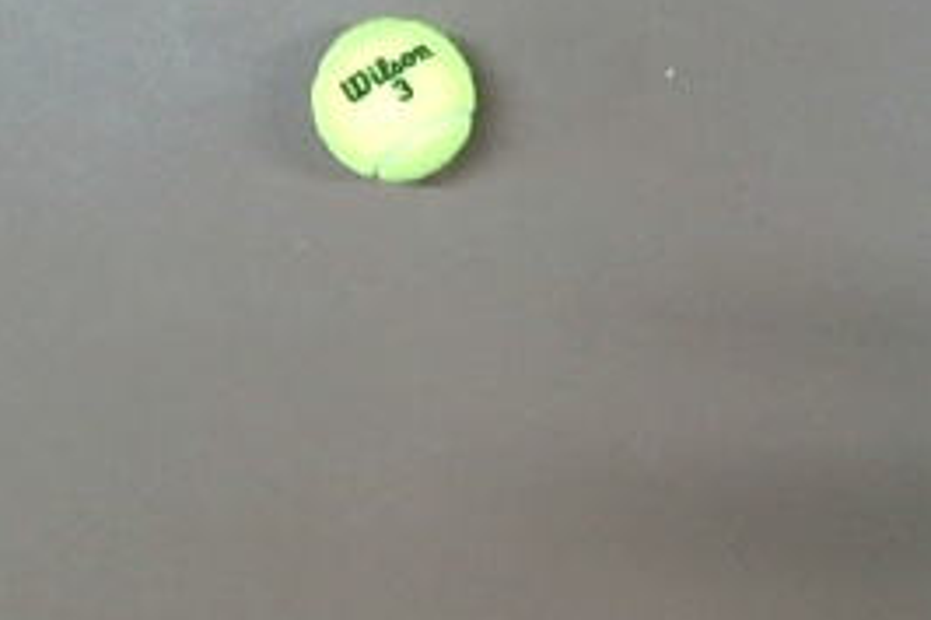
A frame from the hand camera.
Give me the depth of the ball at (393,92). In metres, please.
0.55 m
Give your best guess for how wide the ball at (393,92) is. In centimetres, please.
7 cm
